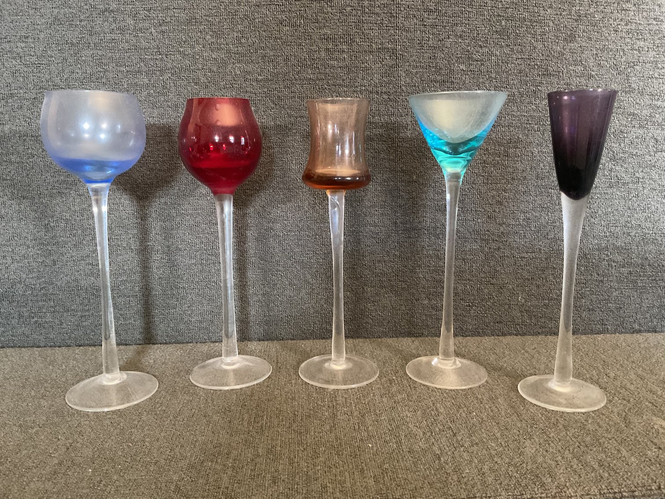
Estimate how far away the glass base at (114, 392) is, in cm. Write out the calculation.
Edge pixels: (65, 398), (158, 384)
Actual span ≈ 6.8 cm
Span in the image = √((158 − 65)² + (398 − 384)²) = 94 px
Focal length ≈ 560 px
Depth = focal length × actual span ÷ span in the image = 560 × 6.8 ÷ 94 = 40.5 cm
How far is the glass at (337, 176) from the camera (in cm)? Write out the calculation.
Edge pixels: (339, 97), (337, 388)
Actual span ≈ 21.9 cm
Span in the image = √((339 − 337)² + (388 − 97)²) = 291 px
Depth = focal length × actual span ÷ span in the image = 560 × 21.9 ÷ 291 = 42.1 cm
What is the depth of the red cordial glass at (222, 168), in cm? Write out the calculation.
Edge pixels: (219, 97), (230, 389)
Actual span ≈ 22.0 cm
Span in the image = √((230 − 219)² + (389 − 97)²) = 292 px
Depth = focal length × actual span ÷ span in the image = 560 × 22.0 ÷ 292 = 42.2 cm
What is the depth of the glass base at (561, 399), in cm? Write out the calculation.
Edge pixels: (517, 386), (606, 400)
Actual span ≈ 6.6 cm
Span in the image = √((606 − 517)² + (400 − 386)²) = 90 px
Depth = focal length × actual span ÷ span in the image = 560 × 6.6 ÷ 90 = 41.1 cm
